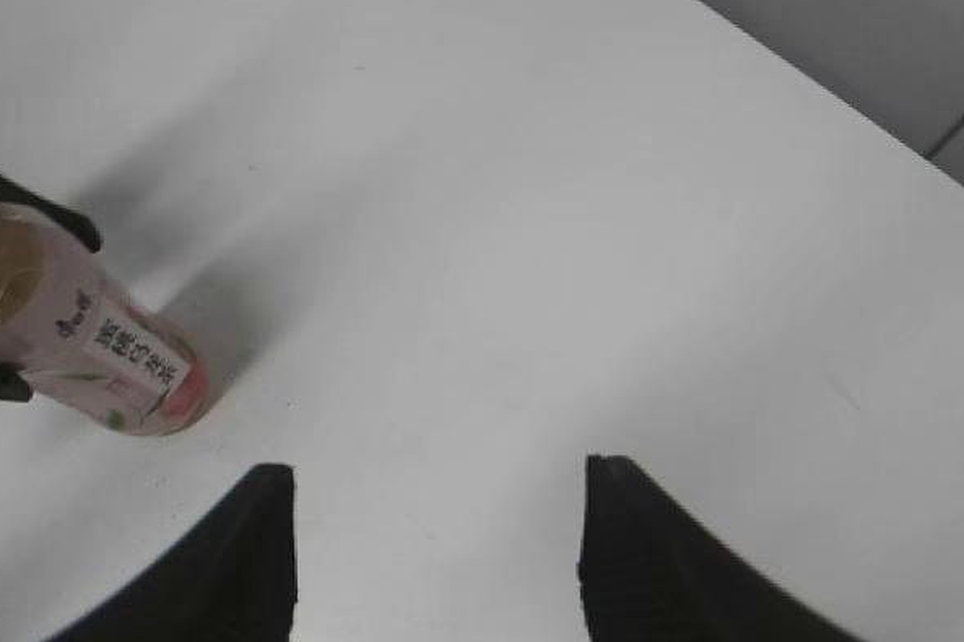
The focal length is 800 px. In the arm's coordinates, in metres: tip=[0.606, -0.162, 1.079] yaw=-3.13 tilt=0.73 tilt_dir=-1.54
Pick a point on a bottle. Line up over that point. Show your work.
Bottle: pixel (15, 293)
Spot straight below the gripper: (442, 576)
Gap right in the image ≈ -0.149 m
Gap up in the image ≈ 0.095 m
Image right, in the arm's axes = (cos(yaw), sin(yaw)) = (cos(-3.13), sin(-3.13)) = (-1.000, -0.012)
Image up, in the arm's axes = (-sin(yaw), cos(yaw)) = (0.012, -1.000)
Move = gap right × image right + gap up × image up = -0.149 × (-1.000, -0.012) + 0.095 × (0.012, -1.000) = (0.150, -0.093) m
Goal = tip + move = (0.606, -0.162) + (0.150, -0.093) = (0.756, -0.255) m
Distance to move = √(0.150² + (-0.093)²) = 0.176 m
Already lined up (within 0.02 m)? 0.176 ≥ 0.02, so no
